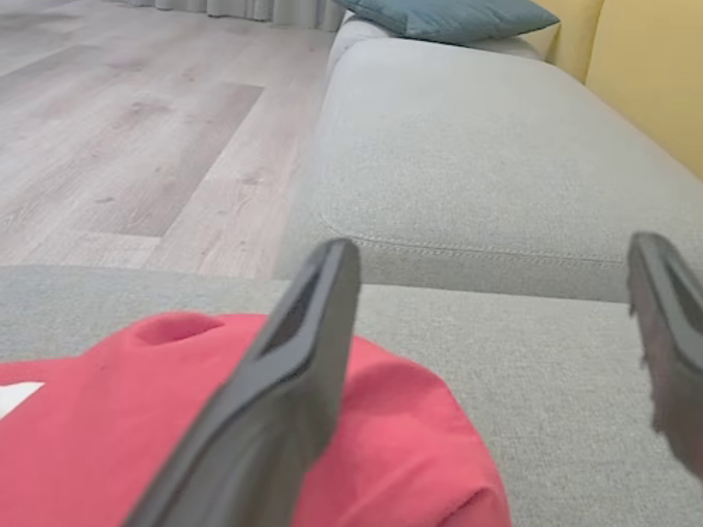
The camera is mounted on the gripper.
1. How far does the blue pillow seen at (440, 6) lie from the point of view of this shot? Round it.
Estimated at 65 in.
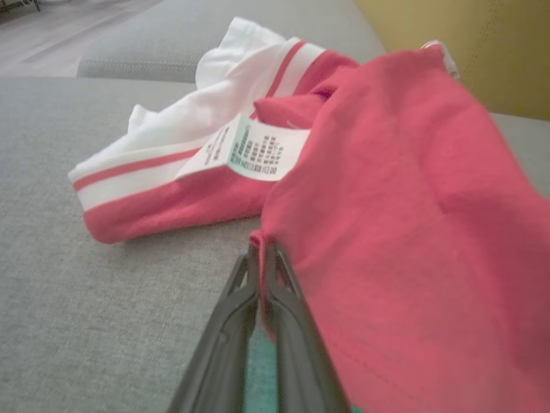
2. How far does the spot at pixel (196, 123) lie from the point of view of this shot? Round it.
Estimated at 6 in.
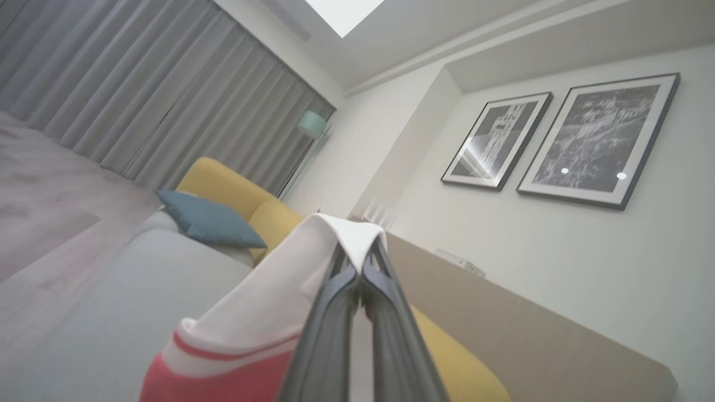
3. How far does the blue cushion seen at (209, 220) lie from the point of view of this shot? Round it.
Estimated at 55 in.
